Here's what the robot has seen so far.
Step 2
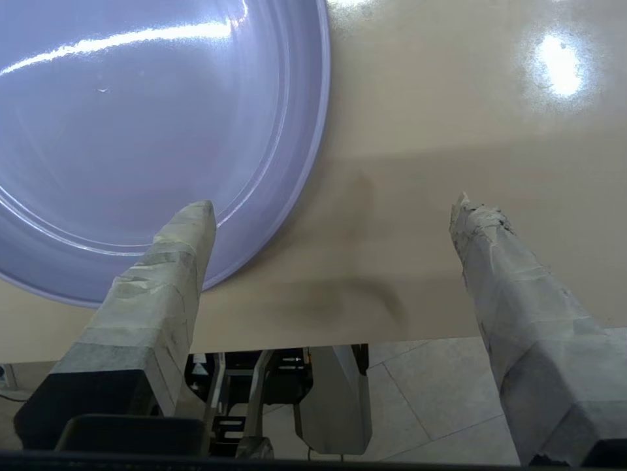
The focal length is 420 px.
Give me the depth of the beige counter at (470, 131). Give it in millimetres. 180 millimetres.
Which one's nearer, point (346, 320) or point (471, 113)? Point (471, 113).
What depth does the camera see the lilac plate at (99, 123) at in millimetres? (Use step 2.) 191 millimetres.
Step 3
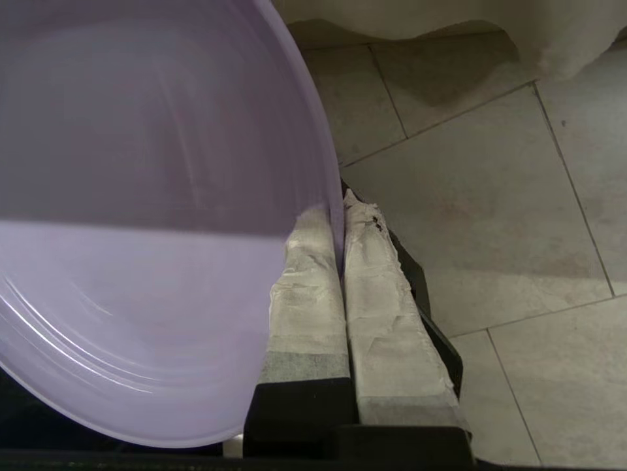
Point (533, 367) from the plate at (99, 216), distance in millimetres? 698 millimetres.
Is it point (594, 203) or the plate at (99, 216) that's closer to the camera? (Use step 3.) The plate at (99, 216).
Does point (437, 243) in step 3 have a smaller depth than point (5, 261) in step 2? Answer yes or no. No.
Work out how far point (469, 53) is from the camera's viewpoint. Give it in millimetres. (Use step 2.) 171 millimetres.
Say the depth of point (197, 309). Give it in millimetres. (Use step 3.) 182 millimetres.
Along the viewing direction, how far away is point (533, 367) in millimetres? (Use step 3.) 676 millimetres.
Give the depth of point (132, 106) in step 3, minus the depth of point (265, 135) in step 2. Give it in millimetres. -24 millimetres.
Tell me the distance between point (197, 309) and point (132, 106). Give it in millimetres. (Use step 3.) 87 millimetres.
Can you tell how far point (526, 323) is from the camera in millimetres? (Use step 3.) 661 millimetres.
